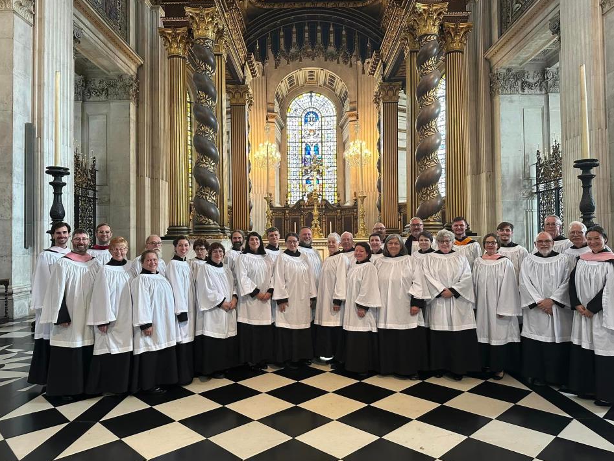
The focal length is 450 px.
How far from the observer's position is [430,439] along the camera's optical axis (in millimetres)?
3395

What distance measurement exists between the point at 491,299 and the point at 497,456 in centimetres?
211

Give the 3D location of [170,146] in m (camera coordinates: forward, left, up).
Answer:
(11.36, 3.48, 2.14)

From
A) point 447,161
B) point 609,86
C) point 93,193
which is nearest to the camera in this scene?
point 609,86

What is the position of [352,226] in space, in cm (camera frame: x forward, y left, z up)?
(1991, -205, 19)

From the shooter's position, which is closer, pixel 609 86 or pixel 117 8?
pixel 609 86

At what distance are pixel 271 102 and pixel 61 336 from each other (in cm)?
1814

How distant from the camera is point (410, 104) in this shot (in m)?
11.0

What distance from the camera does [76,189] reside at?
11789 millimetres

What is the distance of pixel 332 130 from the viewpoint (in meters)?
23.5

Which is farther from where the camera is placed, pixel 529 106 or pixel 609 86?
pixel 529 106

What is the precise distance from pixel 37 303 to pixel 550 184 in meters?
11.5

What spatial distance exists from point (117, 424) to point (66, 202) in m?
6.34

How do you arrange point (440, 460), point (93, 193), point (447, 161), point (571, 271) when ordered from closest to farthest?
point (440, 460) < point (571, 271) < point (447, 161) < point (93, 193)

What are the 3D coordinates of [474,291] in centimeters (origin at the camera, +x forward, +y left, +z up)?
(511, -192, -70)

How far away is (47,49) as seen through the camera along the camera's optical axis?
8475 millimetres

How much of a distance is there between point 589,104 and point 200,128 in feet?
24.4

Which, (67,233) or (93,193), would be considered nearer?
(67,233)

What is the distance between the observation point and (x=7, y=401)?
4.17 m

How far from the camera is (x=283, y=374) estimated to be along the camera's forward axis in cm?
504

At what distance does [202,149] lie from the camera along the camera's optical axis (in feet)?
30.9

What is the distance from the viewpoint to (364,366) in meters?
4.96

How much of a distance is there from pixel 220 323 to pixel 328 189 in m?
18.6
